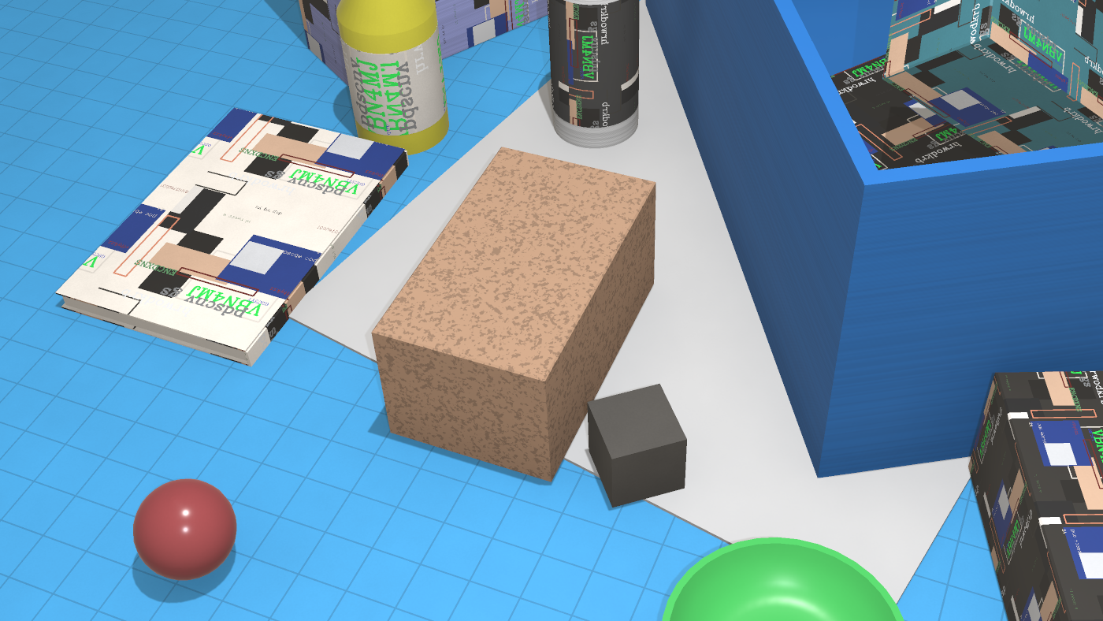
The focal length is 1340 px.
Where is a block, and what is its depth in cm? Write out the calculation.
Position in the image: (636, 444)
Edges: (623, 393), (651, 496)
Size in the image = √((651 − 623)² + (496 − 393)²) = 107 px
Real size ≈ 4.8 cm
Distance from the camera = focal length × real size ÷ size in the image = 1340 × 4.8 ÷ 107 = 60.1 cm
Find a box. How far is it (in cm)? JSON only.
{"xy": [518, 311], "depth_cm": 58.8}
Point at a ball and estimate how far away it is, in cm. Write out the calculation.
Position in the image: (184, 529)
Edges: (148, 566), (221, 493)
Size in the image = √((221 − 148)² + (566 − 493)²) = 103 px
Real size ≈ 4.2 cm
Distance from the camera = focal length × real size ÷ size in the image = 1340 × 4.2 ÷ 103 = 54.6 cm
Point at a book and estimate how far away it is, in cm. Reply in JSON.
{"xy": [235, 235], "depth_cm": 72.3}
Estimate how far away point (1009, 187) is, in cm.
49.5
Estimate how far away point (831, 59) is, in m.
0.83
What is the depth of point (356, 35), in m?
0.73
